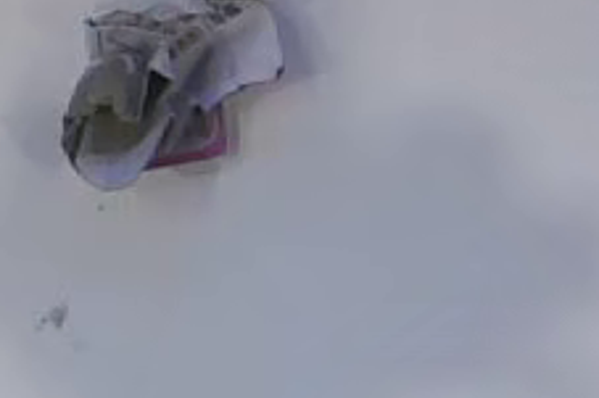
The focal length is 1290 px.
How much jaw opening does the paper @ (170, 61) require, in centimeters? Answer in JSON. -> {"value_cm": 3.6}
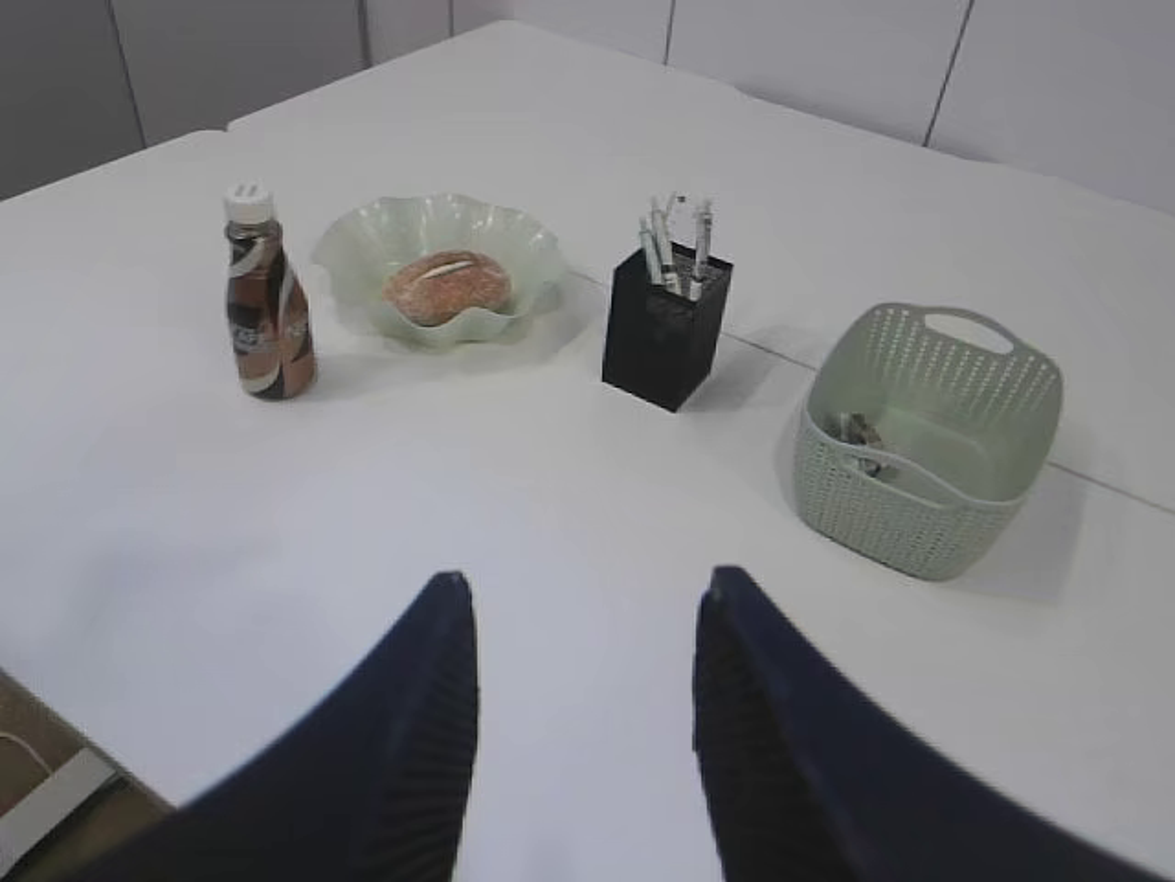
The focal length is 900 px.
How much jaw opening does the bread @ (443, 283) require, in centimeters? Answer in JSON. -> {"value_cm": 5.6}
